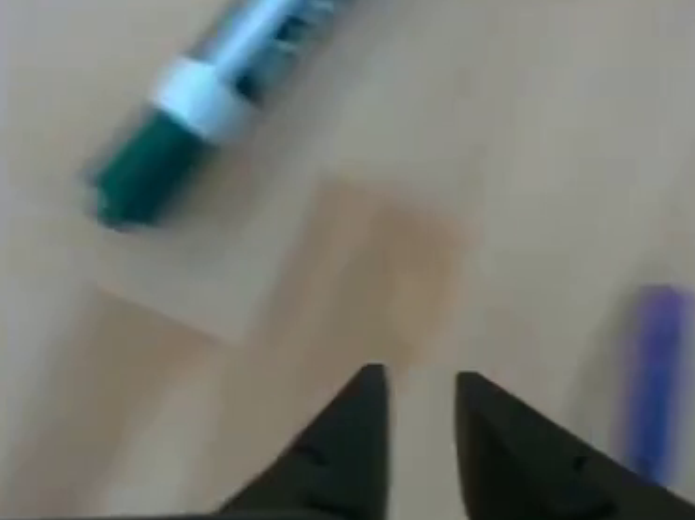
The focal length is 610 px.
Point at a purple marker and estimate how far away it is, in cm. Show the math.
Pixel: (658, 376)
Edge pixels: (627, 380), (680, 386)
Apparent span = sqrt((680 - 627)^2 + (386 - 380)^2) = 53 px
Actual span: about 1.5 cm
Distance from the camera = focal length * actual span / apparent span = 610 * 1.5 / 53 = 17.3 cm
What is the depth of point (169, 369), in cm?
15.1
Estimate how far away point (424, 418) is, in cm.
16.1
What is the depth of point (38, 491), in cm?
15.2
